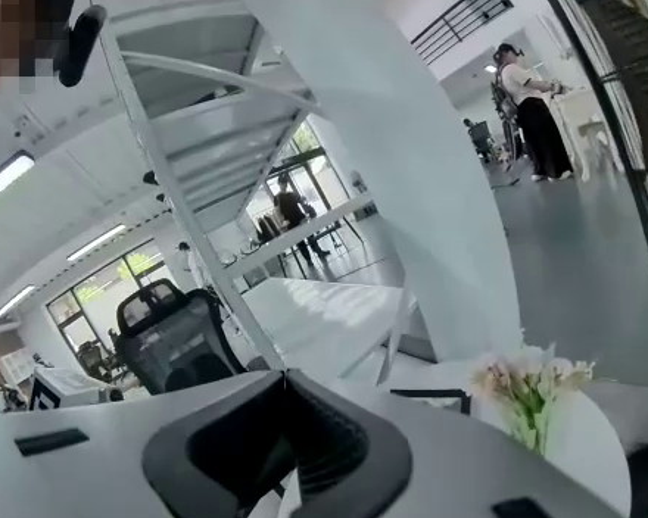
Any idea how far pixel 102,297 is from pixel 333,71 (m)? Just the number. 5.44
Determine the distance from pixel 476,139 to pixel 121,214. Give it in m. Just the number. 7.09
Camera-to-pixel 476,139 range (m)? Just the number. 3.98
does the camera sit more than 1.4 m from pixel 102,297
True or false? true
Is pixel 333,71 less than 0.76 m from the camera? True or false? true
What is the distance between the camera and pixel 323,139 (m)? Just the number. 5.12
